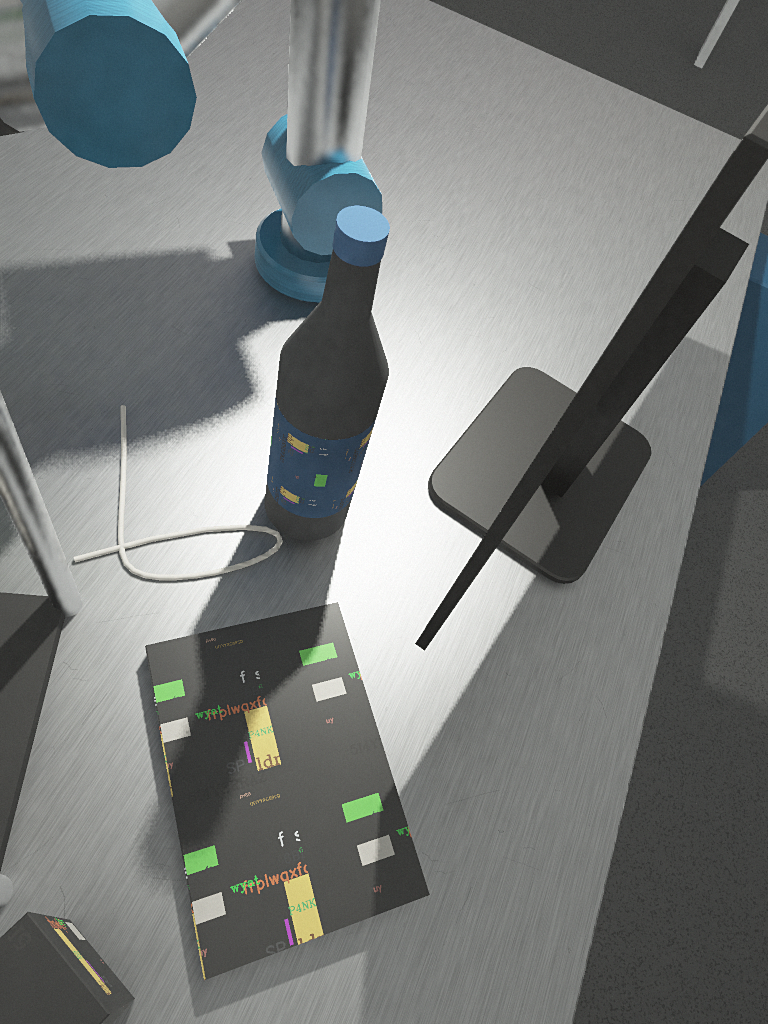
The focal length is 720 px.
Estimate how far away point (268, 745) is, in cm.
52.1
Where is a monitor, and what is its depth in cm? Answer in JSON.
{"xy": [539, 401], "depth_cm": 76.1}
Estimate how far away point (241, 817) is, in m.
0.493
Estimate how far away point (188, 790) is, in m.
0.495
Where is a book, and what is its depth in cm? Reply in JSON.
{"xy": [278, 786], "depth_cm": 50.8}
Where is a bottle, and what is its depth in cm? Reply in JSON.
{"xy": [329, 388], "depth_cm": 46.9}
